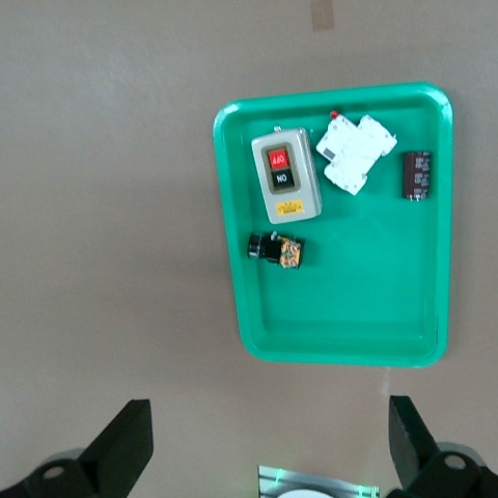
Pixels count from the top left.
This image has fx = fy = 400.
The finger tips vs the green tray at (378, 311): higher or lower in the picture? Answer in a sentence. The finger tips are lower in the picture.
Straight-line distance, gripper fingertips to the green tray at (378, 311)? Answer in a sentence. The straight-line distance between the gripper tips and the green tray at (378, 311) is 14.6in.
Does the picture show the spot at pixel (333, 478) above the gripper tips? No.
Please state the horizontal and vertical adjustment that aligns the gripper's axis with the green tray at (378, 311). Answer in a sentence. To line the gripper up with the green tray at (378, 311) in its own frame, it should move 4.4in right and 1.7in down.
